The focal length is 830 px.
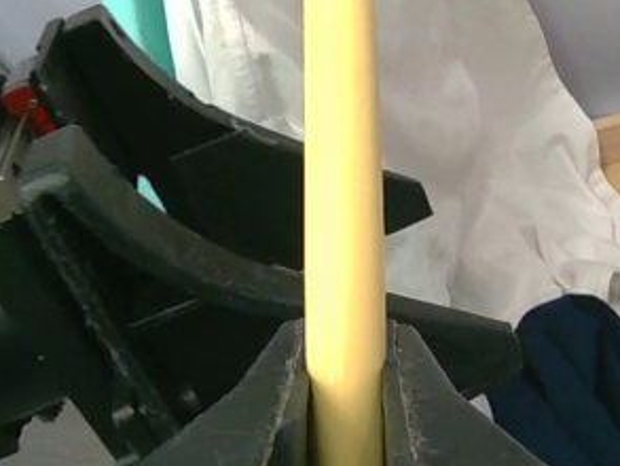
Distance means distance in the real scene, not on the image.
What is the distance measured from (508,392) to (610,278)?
0.183 meters

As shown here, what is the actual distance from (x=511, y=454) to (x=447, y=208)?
1.505 feet

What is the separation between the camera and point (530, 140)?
75.6cm

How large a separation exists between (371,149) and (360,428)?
4.2 cm

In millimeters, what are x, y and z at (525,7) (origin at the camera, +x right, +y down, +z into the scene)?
(189, -197, 718)

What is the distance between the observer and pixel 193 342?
0.173 metres

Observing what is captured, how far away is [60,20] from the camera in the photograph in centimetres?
24.3

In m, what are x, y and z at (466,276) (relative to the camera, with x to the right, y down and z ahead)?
(0.111, 0.031, 0.583)

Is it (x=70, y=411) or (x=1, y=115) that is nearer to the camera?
(x=1, y=115)

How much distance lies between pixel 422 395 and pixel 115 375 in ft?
0.316

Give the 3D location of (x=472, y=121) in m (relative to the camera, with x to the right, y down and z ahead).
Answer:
(0.119, -0.081, 0.600)

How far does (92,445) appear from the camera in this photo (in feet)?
2.885

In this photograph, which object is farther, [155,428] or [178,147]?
[178,147]

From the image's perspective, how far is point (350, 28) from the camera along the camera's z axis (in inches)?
5.18

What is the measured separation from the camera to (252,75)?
341 millimetres

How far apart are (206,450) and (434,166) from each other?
45.6 centimetres

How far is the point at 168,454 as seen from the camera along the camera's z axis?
8.8 centimetres

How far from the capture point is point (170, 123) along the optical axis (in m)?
0.251

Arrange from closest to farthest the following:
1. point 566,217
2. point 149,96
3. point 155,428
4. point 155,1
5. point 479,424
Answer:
1. point 479,424
2. point 155,428
3. point 149,96
4. point 155,1
5. point 566,217

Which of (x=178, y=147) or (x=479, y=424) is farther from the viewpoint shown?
(x=178, y=147)

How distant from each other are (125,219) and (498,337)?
94mm

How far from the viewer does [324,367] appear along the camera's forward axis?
11.4cm

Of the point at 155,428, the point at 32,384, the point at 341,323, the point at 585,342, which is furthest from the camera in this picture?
the point at 585,342
